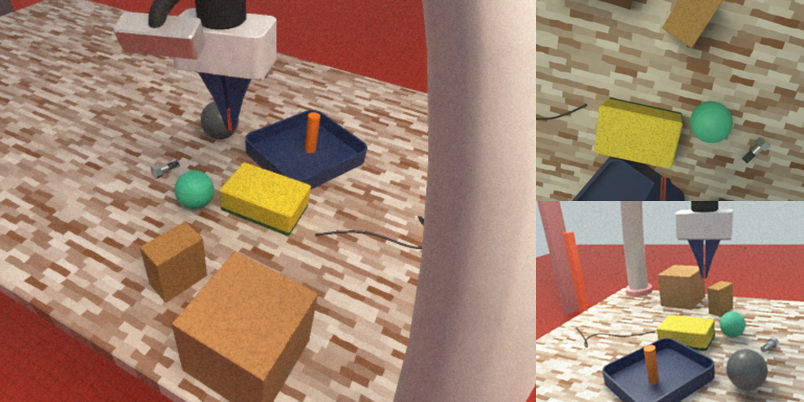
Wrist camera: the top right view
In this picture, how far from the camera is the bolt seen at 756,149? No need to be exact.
Roughly 31 centimetres from the viewpoint.

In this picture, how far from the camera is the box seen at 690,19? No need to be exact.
Roughly 21 centimetres from the viewpoint.

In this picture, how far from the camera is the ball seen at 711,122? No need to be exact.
Roughly 26 centimetres from the viewpoint.

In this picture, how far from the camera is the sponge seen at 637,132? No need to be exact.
Roughly 28 centimetres from the viewpoint.

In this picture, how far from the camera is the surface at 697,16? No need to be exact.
Roughly 20 centimetres from the viewpoint.

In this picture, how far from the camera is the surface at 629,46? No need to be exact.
Roughly 29 centimetres from the viewpoint.

